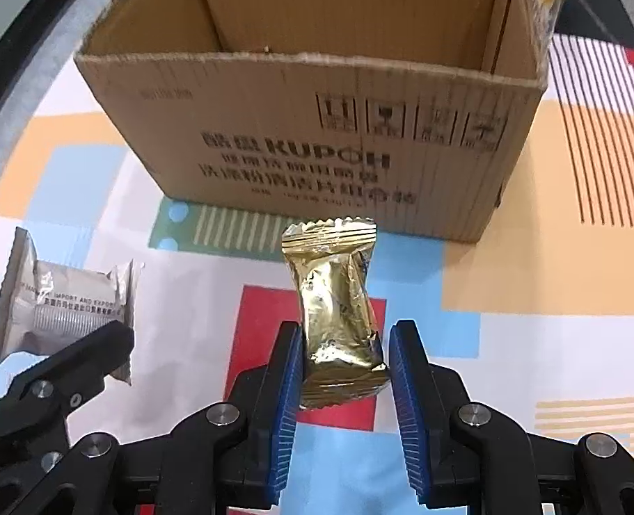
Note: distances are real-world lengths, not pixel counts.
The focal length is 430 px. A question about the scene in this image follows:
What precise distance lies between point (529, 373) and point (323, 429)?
13.2 centimetres

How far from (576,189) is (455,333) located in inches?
5.82

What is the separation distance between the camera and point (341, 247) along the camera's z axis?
122mm

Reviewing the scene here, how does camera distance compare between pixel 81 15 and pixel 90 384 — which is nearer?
pixel 90 384

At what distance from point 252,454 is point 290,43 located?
1.047ft

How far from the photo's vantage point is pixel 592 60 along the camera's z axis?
319 millimetres

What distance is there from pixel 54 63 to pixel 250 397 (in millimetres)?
1455

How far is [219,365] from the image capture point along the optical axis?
270mm

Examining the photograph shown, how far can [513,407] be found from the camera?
9.18 inches

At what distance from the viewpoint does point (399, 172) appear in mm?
210

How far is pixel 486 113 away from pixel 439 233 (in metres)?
0.120

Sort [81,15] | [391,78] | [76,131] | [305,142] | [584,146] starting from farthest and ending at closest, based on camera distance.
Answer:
[81,15], [76,131], [584,146], [305,142], [391,78]

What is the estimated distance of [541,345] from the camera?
0.244 metres

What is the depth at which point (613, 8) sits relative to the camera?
349mm

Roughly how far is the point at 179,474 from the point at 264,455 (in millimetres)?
17

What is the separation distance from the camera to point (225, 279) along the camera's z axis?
0.960 feet

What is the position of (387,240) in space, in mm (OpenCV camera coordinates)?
(48, -11, 286)

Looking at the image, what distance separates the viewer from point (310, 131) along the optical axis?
195 mm

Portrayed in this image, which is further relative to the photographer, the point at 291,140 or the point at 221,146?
the point at 221,146

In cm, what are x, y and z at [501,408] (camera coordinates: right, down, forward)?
(11.1, 9.5, 23.5)

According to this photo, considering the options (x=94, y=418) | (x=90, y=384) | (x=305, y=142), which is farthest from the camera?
(x=94, y=418)

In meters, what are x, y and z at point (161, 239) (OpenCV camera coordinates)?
(-0.119, -0.012, 0.312)

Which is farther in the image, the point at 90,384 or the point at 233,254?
the point at 233,254
